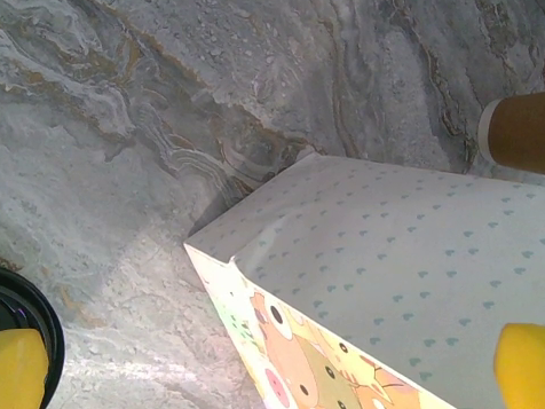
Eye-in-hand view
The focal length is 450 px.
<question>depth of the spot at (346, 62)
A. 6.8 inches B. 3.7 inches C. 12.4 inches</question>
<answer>C</answer>
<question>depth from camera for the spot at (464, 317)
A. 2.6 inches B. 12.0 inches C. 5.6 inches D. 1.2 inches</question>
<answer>C</answer>
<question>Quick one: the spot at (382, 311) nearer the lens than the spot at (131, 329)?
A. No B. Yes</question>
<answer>B</answer>
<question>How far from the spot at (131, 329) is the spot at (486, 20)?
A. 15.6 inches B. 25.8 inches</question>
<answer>A</answer>
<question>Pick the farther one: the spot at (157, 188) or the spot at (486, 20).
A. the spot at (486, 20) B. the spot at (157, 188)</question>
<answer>A</answer>
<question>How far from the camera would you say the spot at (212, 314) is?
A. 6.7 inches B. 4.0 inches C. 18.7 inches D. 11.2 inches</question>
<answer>D</answer>
